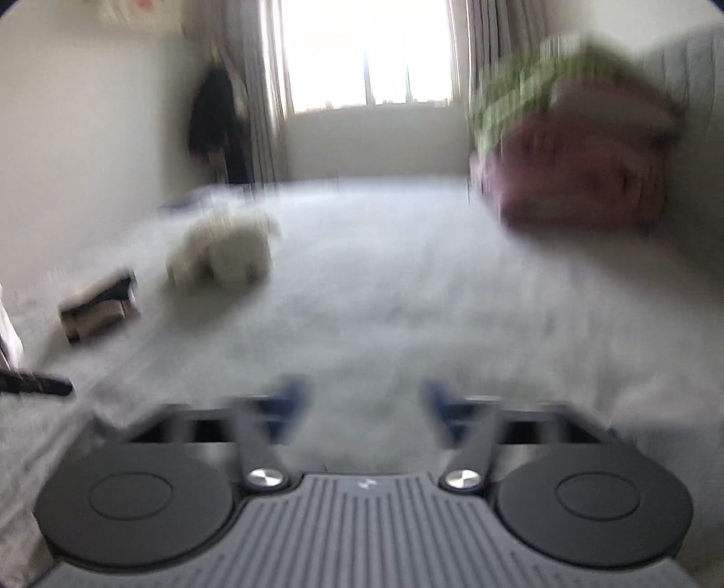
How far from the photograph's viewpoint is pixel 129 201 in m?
1.75

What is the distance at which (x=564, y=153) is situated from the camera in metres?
0.69

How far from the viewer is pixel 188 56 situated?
6.117 feet

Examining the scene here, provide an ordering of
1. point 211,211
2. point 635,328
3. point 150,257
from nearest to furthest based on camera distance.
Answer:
point 635,328 → point 150,257 → point 211,211

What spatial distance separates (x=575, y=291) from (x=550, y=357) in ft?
0.62

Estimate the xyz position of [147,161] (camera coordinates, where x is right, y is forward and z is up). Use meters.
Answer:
(-1.508, 1.837, 0.966)

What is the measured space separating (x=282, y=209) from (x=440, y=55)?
1.90 meters

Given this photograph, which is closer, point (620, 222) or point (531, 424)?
point (531, 424)

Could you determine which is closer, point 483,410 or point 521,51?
point 483,410

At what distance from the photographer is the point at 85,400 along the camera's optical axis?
31.2 centimetres

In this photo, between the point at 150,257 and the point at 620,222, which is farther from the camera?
the point at 150,257

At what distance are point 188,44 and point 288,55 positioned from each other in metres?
0.86

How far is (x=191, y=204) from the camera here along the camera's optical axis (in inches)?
59.12

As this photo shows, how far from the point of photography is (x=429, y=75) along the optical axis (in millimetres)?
2074

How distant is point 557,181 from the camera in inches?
27.71

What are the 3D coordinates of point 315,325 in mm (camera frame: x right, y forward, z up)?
(-67, 455, -35)

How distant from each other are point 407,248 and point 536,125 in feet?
1.57

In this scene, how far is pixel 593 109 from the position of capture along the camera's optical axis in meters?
0.58

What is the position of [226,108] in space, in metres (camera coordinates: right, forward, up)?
(-1.034, 2.065, 1.433)

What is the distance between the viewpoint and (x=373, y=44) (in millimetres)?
2036

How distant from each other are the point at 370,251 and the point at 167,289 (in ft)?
1.43

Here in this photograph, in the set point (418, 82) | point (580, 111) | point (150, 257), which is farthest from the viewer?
point (418, 82)

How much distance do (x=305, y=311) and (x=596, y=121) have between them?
82.7 cm
